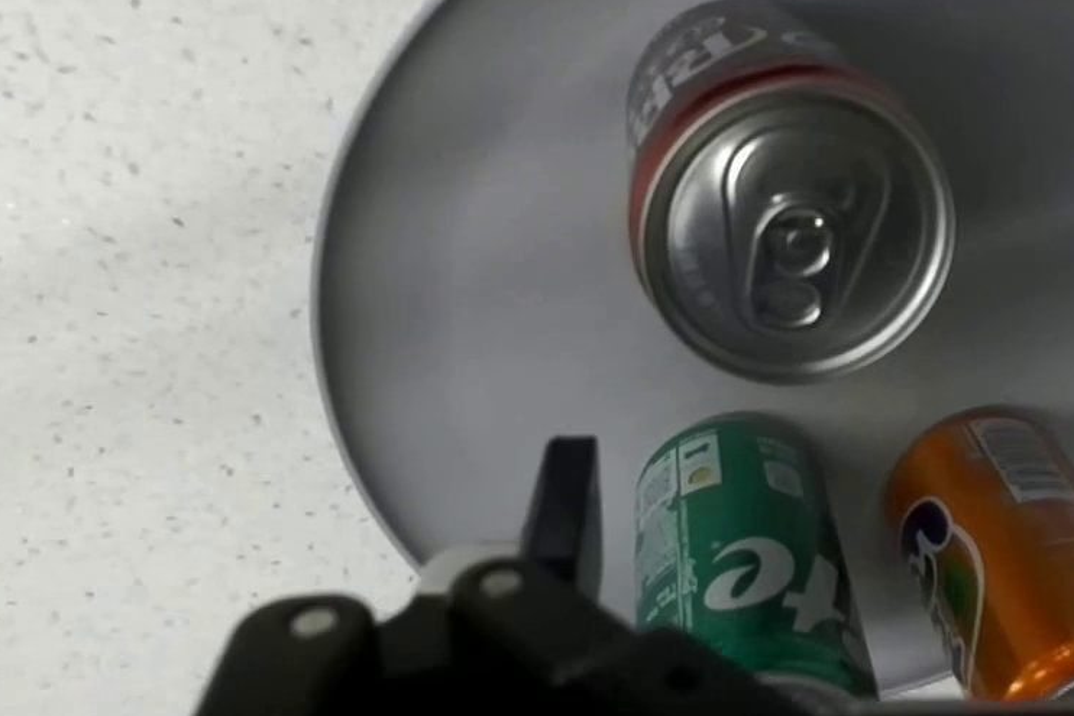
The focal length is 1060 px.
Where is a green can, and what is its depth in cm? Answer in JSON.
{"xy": [743, 580], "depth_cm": 24.6}
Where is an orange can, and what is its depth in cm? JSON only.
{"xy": [1058, 616], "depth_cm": 24.3}
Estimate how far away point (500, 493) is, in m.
0.316
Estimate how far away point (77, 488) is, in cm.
31.1
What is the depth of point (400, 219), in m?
0.273
